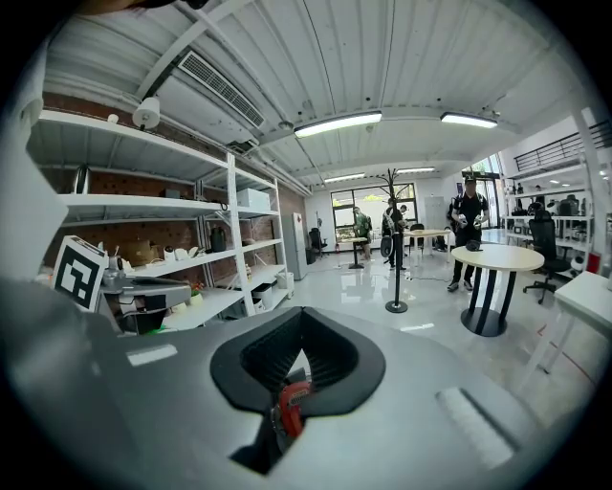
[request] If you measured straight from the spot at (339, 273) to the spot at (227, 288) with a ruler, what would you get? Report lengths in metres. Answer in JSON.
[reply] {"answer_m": 2.43}
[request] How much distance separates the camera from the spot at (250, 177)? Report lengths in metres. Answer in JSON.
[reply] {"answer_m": 1.49}
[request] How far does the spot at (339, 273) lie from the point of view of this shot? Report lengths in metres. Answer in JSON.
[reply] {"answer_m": 3.17}
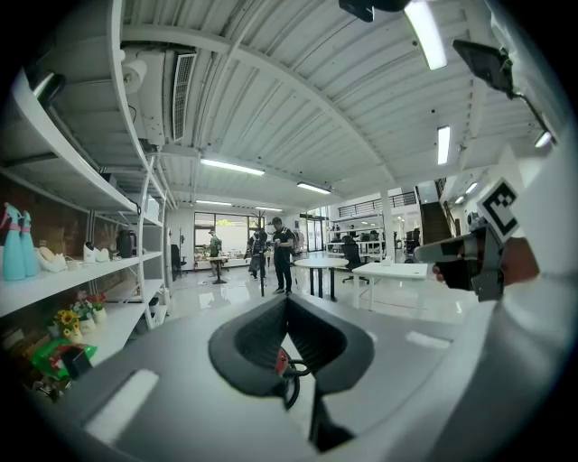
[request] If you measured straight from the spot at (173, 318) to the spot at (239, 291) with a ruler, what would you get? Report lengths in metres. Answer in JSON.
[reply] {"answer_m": 1.53}
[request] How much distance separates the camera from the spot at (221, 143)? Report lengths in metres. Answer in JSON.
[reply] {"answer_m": 1.93}
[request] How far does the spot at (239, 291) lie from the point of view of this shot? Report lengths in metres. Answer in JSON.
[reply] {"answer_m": 2.86}
